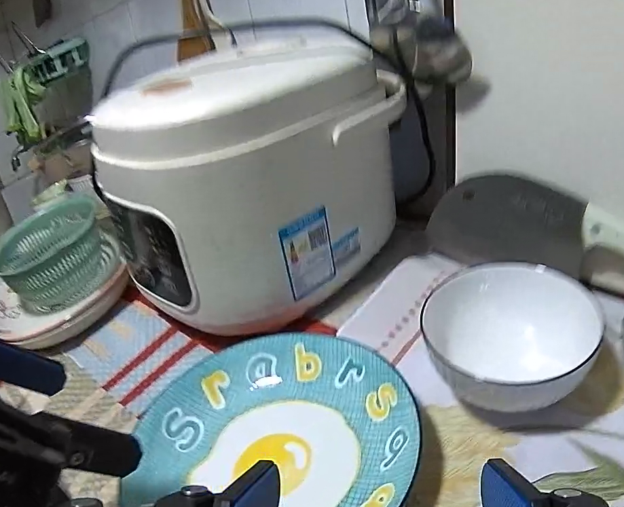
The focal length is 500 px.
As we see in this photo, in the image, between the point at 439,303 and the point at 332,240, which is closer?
the point at 439,303

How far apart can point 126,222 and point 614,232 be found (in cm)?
37.9

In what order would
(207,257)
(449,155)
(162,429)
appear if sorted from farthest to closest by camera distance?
(449,155), (207,257), (162,429)

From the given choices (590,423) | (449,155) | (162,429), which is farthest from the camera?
(449,155)

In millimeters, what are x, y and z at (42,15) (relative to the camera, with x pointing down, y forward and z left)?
(-558, 924, 606)

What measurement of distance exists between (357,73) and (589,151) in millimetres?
190

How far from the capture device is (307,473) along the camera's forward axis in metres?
0.287

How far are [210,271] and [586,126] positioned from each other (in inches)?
12.06

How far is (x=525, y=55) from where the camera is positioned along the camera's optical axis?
14.09 inches

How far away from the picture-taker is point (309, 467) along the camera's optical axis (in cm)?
29.1

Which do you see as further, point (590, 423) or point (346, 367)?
point (346, 367)

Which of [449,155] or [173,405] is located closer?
[173,405]

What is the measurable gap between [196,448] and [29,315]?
1.121 ft

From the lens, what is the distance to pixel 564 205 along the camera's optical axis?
37.0 centimetres

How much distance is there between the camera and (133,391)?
40.2 centimetres

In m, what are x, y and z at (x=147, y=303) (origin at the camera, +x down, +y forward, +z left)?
(0.047, 0.509, 0.172)

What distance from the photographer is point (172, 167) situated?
0.329 meters

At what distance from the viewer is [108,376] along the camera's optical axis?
423 mm

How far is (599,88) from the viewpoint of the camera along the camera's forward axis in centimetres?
32.5

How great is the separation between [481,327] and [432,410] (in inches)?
2.81

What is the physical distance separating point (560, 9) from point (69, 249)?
50.2 cm

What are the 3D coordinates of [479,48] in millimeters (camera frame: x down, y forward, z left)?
(-178, 385, -131)

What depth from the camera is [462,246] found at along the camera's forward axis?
1.451ft
